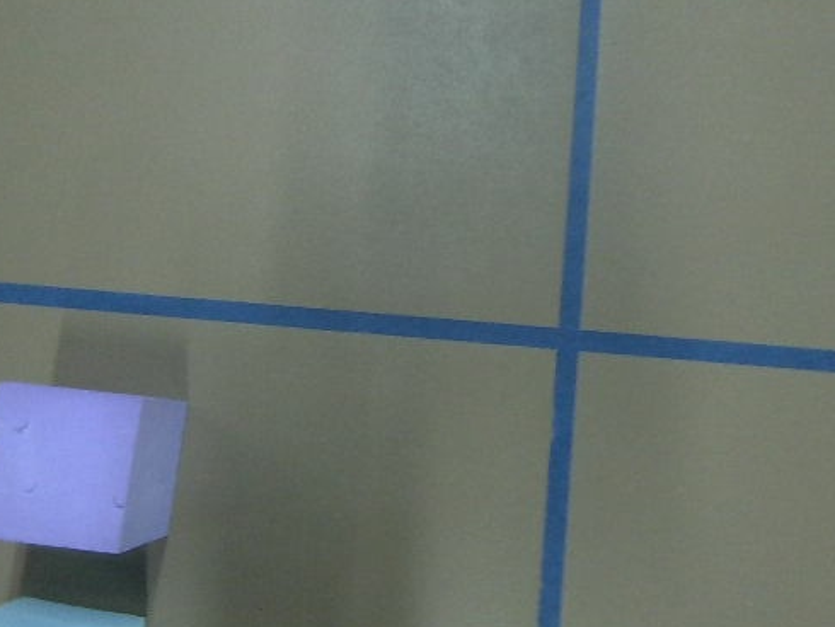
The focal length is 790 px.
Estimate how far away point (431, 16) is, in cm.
39.7
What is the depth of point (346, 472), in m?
0.359
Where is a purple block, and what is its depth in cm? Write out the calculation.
Location: (80, 464)
Edge pixels: (68, 546), (87, 390)
Size in the image = sqrt((87 - 68)^2 + (546 - 390)^2) = 157 px
Physical size ≈ 5.9 cm
Depth = focal length * physical size / size in the image = 790 * 5.9 / 157 = 29.7 cm
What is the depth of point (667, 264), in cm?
36.8
